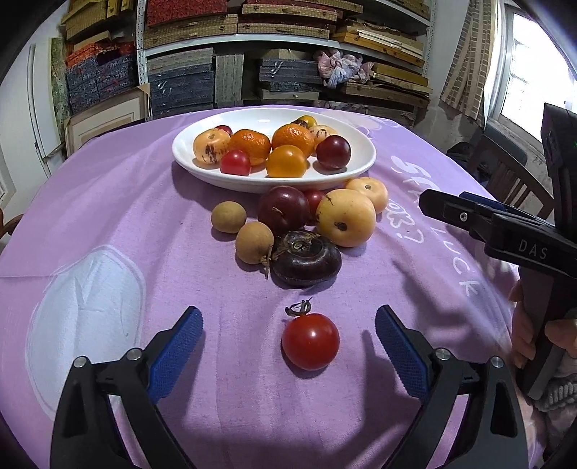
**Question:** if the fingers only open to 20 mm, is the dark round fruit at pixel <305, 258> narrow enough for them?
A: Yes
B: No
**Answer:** B

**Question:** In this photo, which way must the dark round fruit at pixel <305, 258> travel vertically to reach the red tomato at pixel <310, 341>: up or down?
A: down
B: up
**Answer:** A

